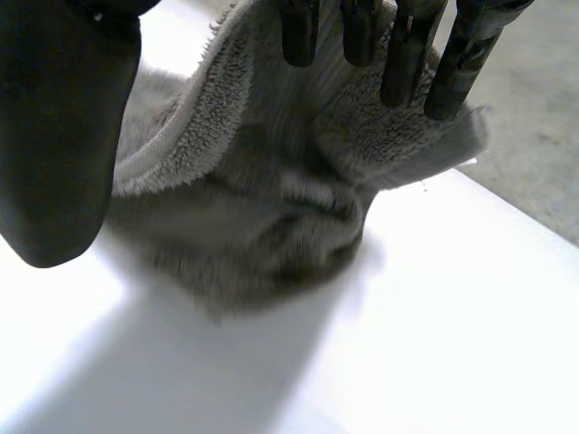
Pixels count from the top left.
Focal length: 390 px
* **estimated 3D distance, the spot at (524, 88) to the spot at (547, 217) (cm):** 20
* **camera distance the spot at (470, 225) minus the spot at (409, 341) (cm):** 19
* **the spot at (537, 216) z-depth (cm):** 62
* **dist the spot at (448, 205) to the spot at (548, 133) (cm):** 22
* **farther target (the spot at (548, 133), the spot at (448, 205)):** spot at (548, 133)
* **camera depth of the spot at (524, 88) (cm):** 56
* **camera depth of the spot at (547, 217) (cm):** 62
